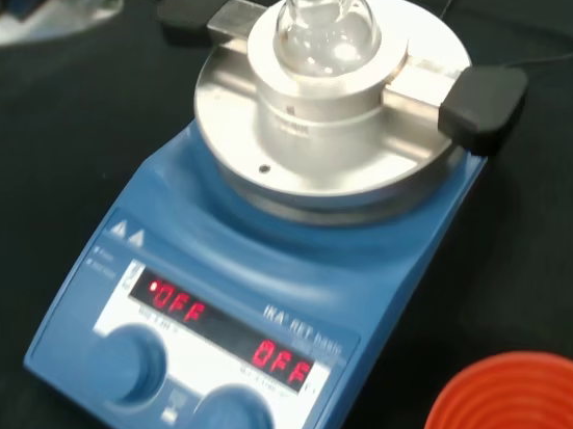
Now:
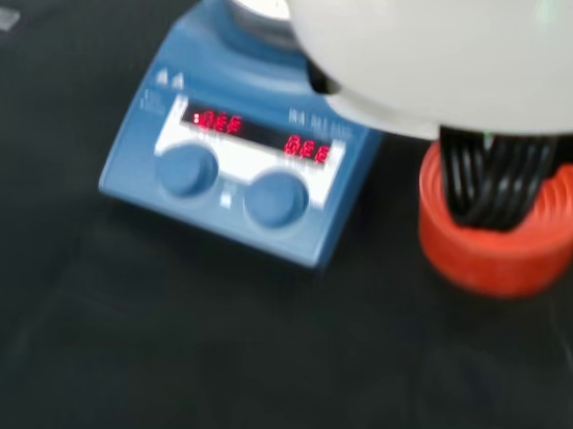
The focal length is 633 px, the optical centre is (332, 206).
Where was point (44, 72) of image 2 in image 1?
[8, 170]
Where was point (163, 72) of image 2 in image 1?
[122, 223]
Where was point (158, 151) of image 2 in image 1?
[98, 330]
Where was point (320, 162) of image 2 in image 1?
[295, 386]
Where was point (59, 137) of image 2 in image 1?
[7, 262]
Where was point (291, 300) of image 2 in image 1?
out of view
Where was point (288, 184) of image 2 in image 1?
[249, 415]
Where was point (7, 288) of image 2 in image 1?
out of view
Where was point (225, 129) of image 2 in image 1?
[182, 316]
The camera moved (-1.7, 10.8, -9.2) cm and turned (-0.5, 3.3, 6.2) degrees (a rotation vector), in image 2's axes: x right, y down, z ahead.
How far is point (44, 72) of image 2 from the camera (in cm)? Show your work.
Match in image 1: (8, 170)
Lens distortion: small
Corrected for the turn = (8, 170) rotated by (0.5, -3.3, -6.2) degrees = (-42, 202)
Parallax in y = 202 − 72 = 130 px
Pixels from centre = 202 − 206 = -4 px
Depth = (focal length × move down − pixels from centre × move ahead) ÷ parallax = (633 × 10.8 − (-4) × (-9.2)) ÷ 130 = (6836.4 − 36.8) ÷ 130 = 6799.6 ÷ 130 = 52.3 cm
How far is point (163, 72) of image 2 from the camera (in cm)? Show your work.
Match in image 1: (122, 223)
Lens distortion: small
Corrected for the turn = (122, 223) rotated by (0.5, -3.3, -6.2) degrees = (84, 243)
Parallax in y = 243 − 72 = 171 px
Pixels from centre = 243 − 206 = 37 px
Depth = (focal length × move down − pixels from centre × move ahead) ÷ parallax = (633 × 10.8 − 37 × (-9.2)) ÷ 171 = (6836.4 − (-340.4)) ÷ 171 = 7176.8 ÷ 171 = 42.0 cm
